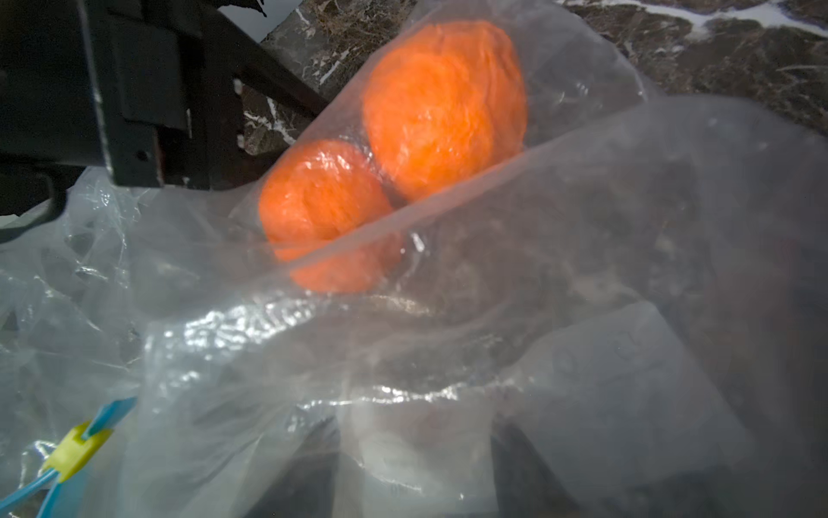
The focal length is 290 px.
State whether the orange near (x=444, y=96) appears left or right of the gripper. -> I'd say right.
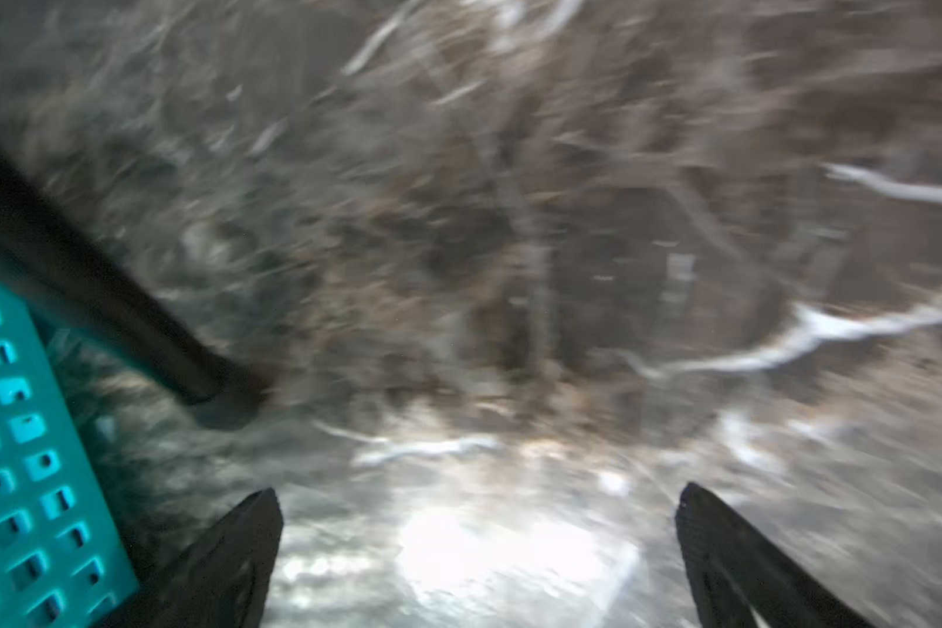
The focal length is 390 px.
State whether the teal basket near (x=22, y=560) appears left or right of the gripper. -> I'd say left.
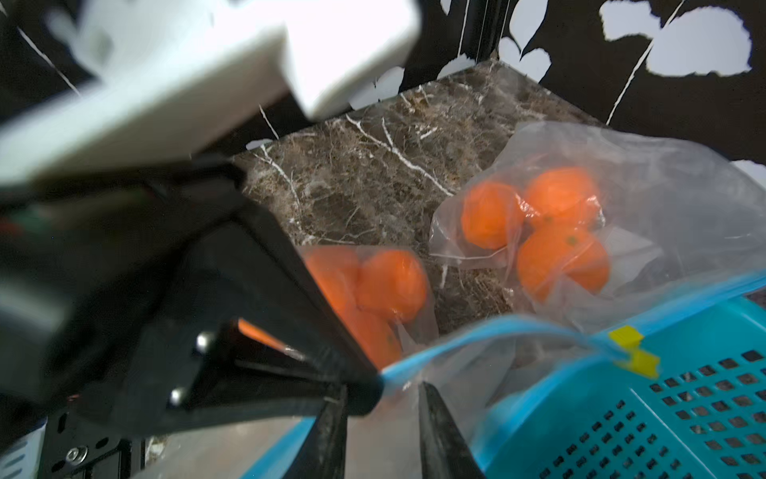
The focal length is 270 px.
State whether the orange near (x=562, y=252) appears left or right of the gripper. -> I'd say right.
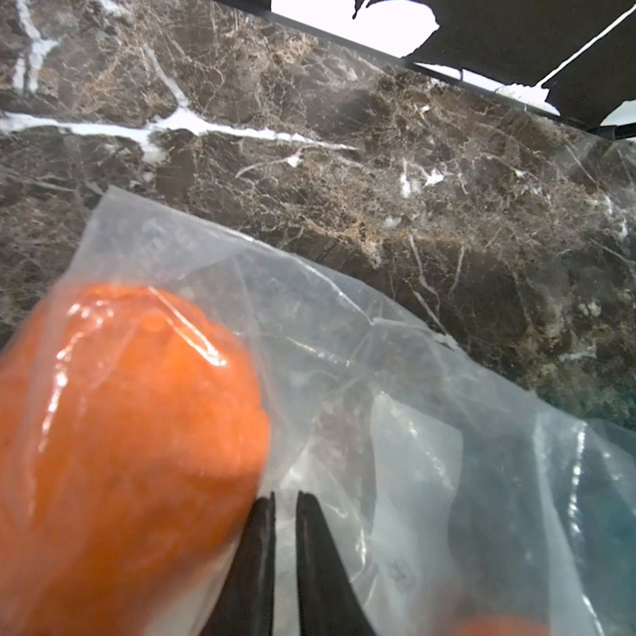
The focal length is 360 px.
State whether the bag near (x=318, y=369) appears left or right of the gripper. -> I'd say right.
